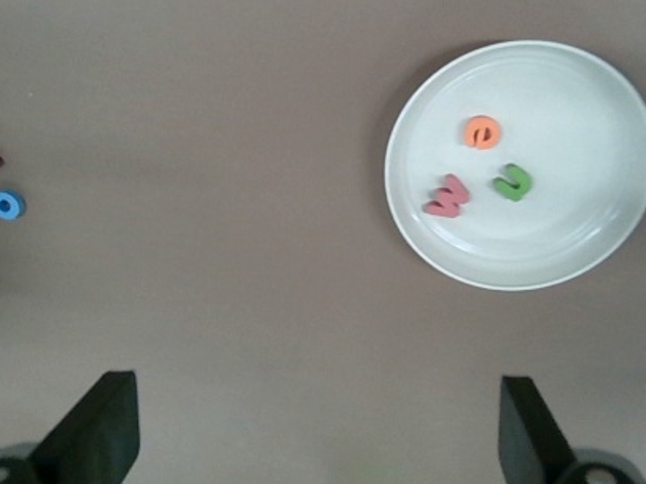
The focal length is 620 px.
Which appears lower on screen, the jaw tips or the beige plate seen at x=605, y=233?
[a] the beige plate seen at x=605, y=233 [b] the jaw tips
[b] the jaw tips
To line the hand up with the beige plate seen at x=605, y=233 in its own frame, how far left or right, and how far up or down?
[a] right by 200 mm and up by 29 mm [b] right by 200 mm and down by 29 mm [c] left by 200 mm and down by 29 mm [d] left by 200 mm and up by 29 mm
[b] right by 200 mm and down by 29 mm
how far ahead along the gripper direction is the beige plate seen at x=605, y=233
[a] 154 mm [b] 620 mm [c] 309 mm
[c] 309 mm
